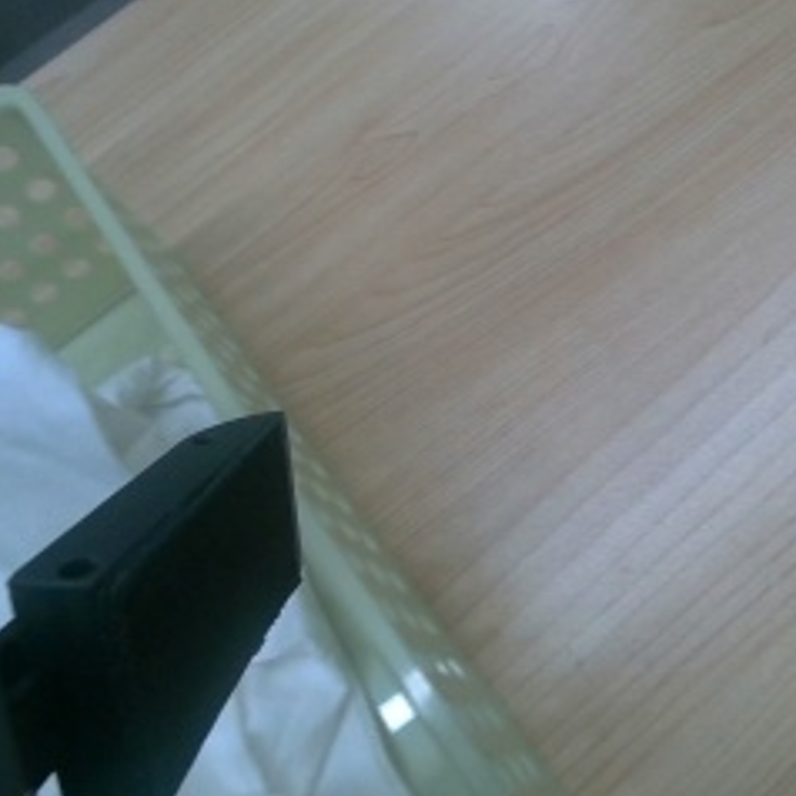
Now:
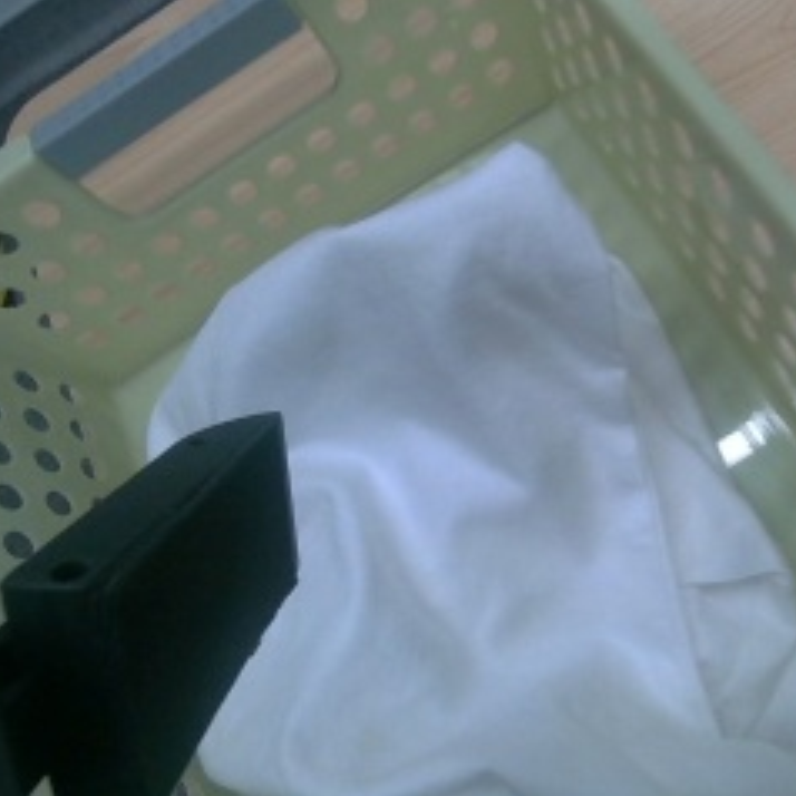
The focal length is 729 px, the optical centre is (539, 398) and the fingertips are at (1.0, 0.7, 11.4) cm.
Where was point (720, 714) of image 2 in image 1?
[273, 777]
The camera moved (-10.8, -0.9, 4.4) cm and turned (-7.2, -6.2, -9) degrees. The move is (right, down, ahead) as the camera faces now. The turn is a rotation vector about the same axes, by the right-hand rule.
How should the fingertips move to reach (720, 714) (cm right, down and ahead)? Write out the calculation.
Same point in image 1: (273, 777)
Lens distortion: small
Corrected for the turn = (273, 777) rotated by (7.2, 6.2, 9) degrees = (326, 621)
Shift in x = 326 - 720 = -394 px
Pixels from centre = 326 - 539 = -213 px
Depth = (focal length * move right - pixels from centre * move ahead) / shift = (729 * (-10.8) - (-213) * 4.4) / (-394) = (-7873.2 - (-937.2)) / (-394) = -6936 / (-394) = 17.6 cm
Right of the camera = (x - centre x) * depth / focal length = (720 - 539) * 17.6 / 729 = 4.4 cm
Down from the camera = (y - centre y) * depth / focal length = (714 - 398) * 17.6 / 729 = 7.6 cm
From the fingertips = (right, down, depth) - fingertips = (4.4, 7.6, 17.6) - (1.0, 0.7, 11.4) = (3.4, 6.9, 6.2) cm
Between the fingers? no
